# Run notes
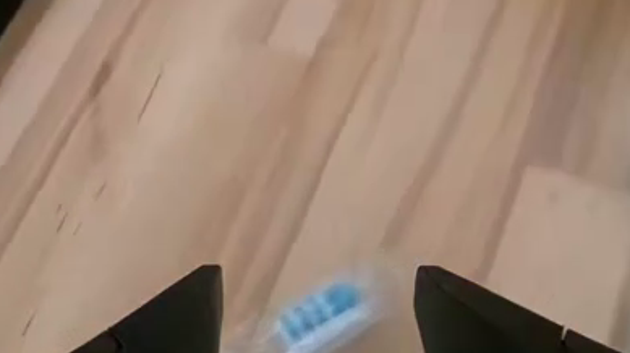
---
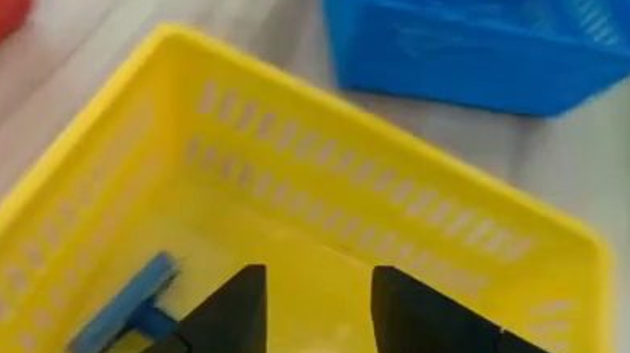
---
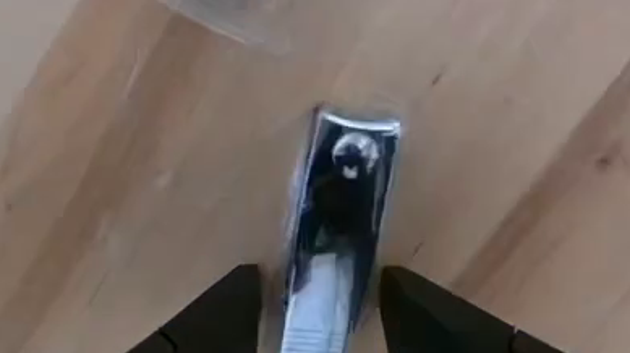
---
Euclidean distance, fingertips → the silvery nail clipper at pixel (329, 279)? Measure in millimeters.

About 10 millimetres

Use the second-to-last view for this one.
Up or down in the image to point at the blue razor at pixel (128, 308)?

Down

